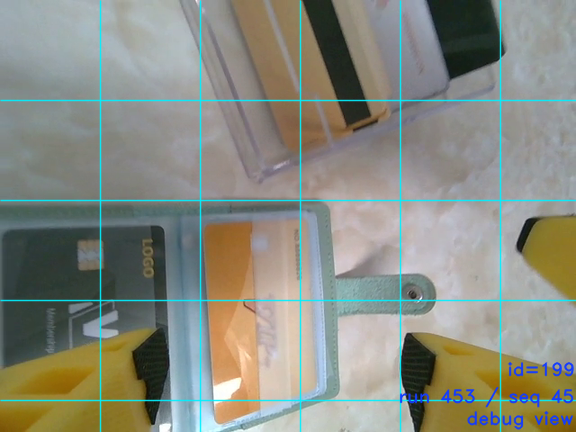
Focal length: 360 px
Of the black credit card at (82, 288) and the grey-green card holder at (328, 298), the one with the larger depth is the grey-green card holder.
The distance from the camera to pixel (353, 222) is twenty-one centimetres.
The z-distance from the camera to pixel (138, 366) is eight centimetres.
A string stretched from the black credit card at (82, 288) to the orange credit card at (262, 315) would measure eight centimetres.
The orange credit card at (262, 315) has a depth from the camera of sixteen centimetres.
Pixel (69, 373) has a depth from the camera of seven centimetres.
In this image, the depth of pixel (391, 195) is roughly twenty-three centimetres.
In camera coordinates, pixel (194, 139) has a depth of sixteen centimetres.
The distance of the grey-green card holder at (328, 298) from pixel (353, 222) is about five centimetres.
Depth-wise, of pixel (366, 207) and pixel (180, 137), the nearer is pixel (180, 137).
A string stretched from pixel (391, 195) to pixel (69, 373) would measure twenty centimetres.
